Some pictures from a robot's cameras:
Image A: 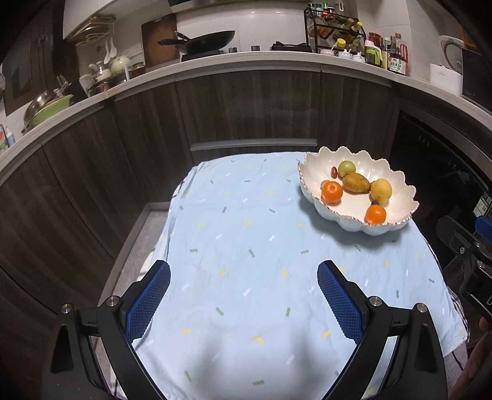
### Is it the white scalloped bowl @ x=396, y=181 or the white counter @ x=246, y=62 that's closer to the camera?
white scalloped bowl

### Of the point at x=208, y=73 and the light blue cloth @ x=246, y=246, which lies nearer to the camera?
light blue cloth @ x=246, y=246

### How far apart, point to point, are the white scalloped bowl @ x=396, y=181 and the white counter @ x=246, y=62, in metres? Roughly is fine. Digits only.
0.65

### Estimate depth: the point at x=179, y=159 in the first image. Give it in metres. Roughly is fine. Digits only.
0.88

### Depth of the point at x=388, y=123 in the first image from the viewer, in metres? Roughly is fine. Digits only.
0.64

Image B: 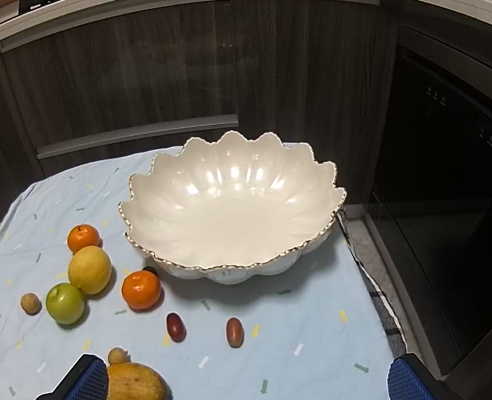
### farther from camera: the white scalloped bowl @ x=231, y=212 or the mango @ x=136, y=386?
white scalloped bowl

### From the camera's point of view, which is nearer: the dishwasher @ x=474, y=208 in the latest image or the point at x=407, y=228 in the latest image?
dishwasher @ x=474, y=208 in the latest image

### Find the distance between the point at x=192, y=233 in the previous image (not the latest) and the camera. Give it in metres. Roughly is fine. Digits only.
0.35

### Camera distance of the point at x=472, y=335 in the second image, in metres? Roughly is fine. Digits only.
0.55

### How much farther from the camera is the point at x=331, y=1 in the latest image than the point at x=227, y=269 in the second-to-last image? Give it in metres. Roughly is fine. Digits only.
0.42

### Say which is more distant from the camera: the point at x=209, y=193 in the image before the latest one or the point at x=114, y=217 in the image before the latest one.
point at x=114, y=217 in the image before the latest one

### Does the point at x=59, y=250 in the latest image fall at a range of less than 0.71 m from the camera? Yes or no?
yes

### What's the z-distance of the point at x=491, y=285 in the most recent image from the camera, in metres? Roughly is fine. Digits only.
0.50

